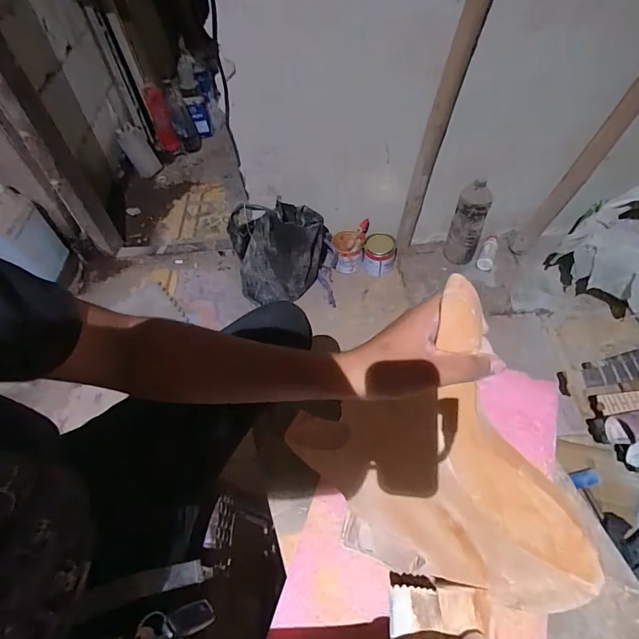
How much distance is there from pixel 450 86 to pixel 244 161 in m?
0.599

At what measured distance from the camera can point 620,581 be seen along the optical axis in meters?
0.545

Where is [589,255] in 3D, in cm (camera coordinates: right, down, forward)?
(74.1, -17.7, 113.0)

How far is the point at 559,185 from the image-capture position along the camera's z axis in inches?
51.32

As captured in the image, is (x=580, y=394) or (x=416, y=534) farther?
(x=580, y=394)

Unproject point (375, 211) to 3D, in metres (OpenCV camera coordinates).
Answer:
(0.181, -0.351, 1.338)

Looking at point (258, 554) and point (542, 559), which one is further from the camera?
point (258, 554)

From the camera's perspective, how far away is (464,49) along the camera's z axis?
3.261 feet

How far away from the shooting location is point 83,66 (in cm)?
139.1

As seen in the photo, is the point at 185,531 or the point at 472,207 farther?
the point at 472,207

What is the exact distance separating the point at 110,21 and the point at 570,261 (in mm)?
1825

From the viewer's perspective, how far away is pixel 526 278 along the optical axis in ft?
4.443

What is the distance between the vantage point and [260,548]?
0.774 meters

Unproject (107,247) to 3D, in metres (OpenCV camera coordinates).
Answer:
(-0.755, -0.256, 1.467)

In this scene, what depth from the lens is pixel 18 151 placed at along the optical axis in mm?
1146

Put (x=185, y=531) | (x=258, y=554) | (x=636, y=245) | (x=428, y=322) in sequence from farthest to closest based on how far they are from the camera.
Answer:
(x=636, y=245)
(x=258, y=554)
(x=185, y=531)
(x=428, y=322)

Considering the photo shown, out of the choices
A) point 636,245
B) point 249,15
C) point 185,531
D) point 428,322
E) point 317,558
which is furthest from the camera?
point 636,245

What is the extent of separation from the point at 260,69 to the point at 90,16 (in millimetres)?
977

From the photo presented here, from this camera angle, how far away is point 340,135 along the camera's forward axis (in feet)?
3.803

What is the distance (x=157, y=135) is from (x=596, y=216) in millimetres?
1754

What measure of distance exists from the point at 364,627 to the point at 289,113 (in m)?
1.122

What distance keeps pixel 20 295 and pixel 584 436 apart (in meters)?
1.203

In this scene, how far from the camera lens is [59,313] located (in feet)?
1.076
